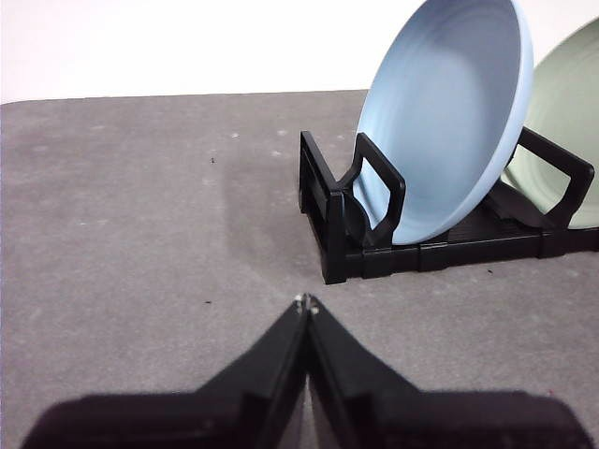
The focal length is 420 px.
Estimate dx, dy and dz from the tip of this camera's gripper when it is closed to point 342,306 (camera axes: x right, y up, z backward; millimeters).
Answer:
(25, -31, -170)

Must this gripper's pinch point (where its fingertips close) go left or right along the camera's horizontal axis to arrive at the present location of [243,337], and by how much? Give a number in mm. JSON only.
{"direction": "left", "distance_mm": 41}

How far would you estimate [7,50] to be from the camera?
0.650 metres

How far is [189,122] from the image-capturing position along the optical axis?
0.610m

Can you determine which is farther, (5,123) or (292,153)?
(5,123)

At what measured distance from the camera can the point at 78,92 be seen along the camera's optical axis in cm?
69.9

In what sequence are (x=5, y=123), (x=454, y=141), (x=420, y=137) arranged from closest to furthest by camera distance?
1. (x=454, y=141)
2. (x=420, y=137)
3. (x=5, y=123)

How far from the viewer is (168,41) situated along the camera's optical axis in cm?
68.4

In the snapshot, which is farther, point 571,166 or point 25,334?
point 571,166

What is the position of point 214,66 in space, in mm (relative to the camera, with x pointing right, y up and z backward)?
(-154, 266, -716)

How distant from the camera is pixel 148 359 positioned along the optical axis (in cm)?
25.9

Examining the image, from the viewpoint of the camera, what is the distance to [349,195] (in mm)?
384

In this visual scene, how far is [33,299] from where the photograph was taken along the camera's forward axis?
300 millimetres

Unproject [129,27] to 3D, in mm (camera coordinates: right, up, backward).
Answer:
(-275, 307, -664)

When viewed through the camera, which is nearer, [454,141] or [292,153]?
[454,141]

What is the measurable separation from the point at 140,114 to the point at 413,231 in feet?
1.587

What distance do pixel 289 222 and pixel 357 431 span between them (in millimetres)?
332

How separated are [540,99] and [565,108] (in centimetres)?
2.6

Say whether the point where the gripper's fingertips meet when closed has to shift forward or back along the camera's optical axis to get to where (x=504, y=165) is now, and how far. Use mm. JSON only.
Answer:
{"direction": "forward", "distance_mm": 117}

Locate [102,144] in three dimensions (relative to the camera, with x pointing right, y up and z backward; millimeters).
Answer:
(-256, 101, -535)

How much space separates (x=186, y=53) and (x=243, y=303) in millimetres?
542

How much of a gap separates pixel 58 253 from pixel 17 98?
1.603 ft

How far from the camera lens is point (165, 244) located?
35.9cm

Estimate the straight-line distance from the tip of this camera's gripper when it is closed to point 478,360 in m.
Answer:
0.178

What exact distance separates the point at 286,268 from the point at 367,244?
0.217 feet

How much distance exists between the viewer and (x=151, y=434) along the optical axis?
5.2 centimetres

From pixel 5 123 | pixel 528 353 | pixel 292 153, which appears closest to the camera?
pixel 528 353
